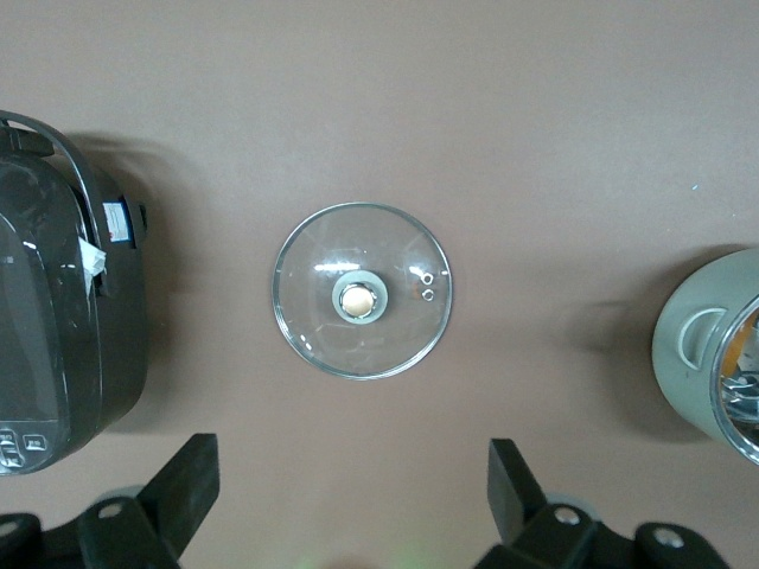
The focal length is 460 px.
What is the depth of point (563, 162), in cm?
57.8
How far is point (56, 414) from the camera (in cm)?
46.2
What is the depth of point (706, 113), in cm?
56.0
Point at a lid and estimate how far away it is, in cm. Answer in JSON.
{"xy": [362, 289], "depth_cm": 55.8}
